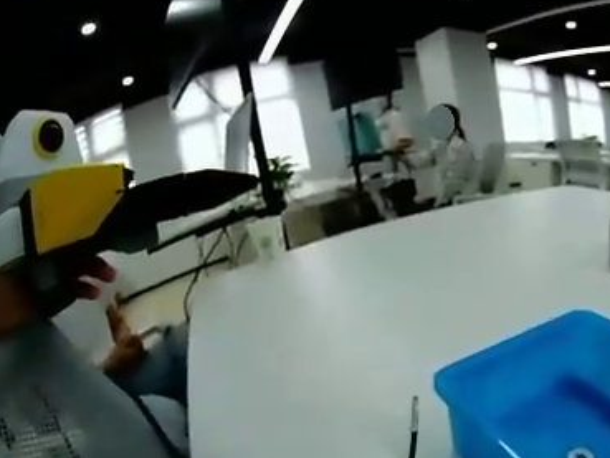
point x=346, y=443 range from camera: 18.4 cm
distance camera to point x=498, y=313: 28.4 cm
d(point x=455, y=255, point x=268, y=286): 28.7 cm
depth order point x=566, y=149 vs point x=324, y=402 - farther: Point x=566, y=149
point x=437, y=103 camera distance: 386.0 cm
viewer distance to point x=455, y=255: 47.2 cm
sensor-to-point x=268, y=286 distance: 53.8 cm
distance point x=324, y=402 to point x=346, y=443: 4.8 cm
